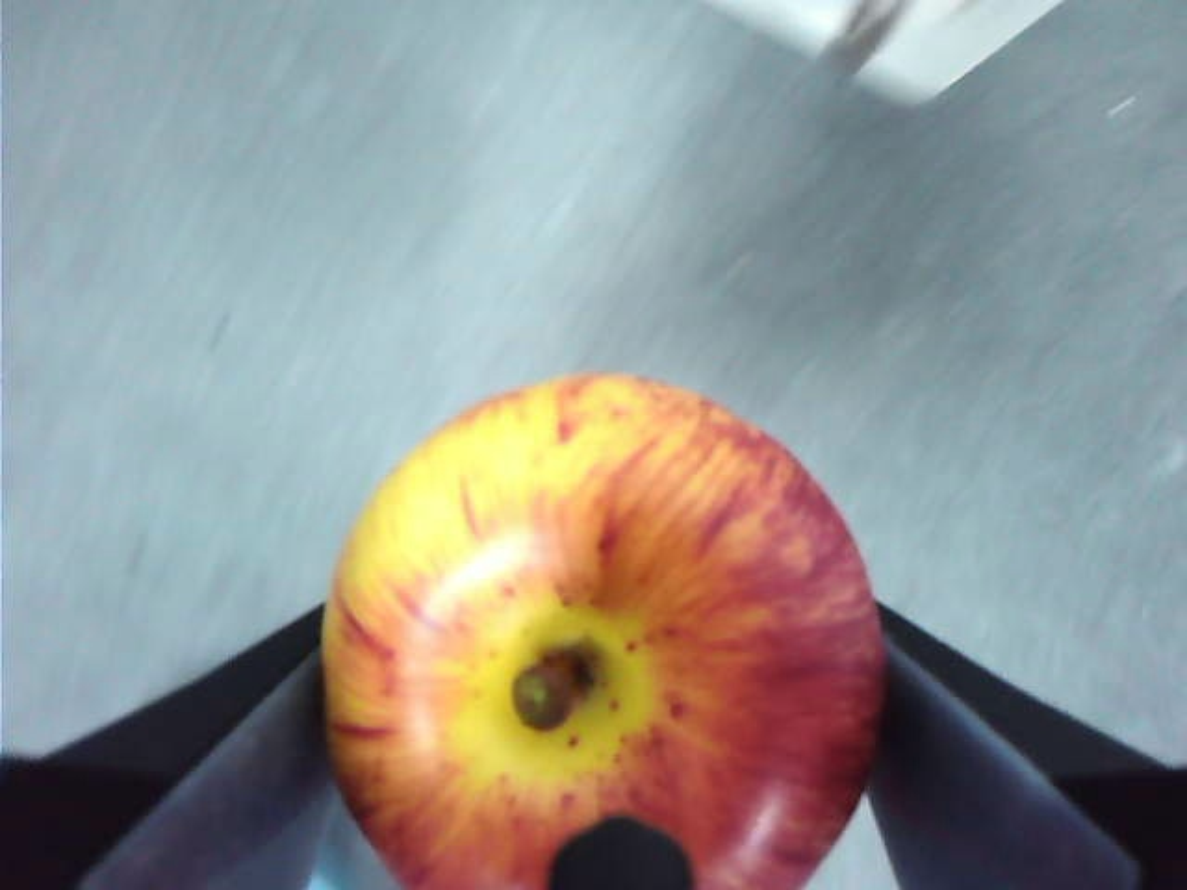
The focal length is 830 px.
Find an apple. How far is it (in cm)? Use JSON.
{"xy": [599, 610], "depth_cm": 8.7}
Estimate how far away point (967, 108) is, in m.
0.262
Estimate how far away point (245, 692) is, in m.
0.092
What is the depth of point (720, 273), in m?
0.258
